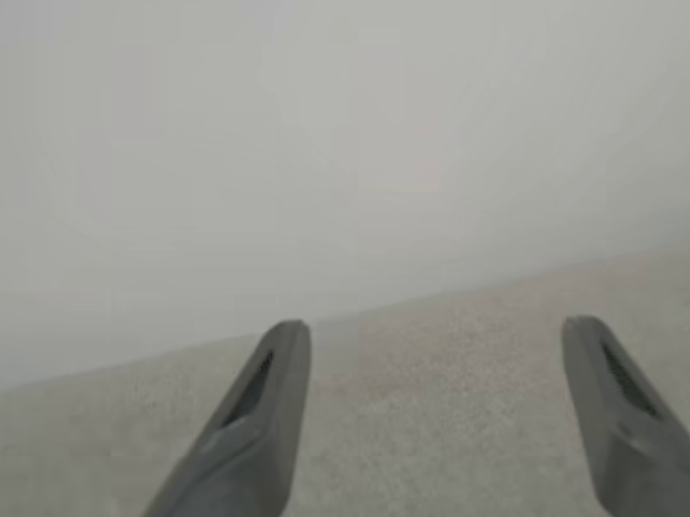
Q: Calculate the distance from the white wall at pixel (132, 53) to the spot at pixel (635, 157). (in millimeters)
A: 387 millimeters
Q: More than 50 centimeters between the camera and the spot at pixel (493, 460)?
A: No
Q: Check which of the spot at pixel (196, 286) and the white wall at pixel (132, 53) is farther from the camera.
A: The spot at pixel (196, 286)
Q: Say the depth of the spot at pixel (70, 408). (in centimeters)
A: 27 centimeters
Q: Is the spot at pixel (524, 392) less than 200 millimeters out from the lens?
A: No
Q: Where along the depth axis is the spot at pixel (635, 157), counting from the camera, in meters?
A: 0.51 meters
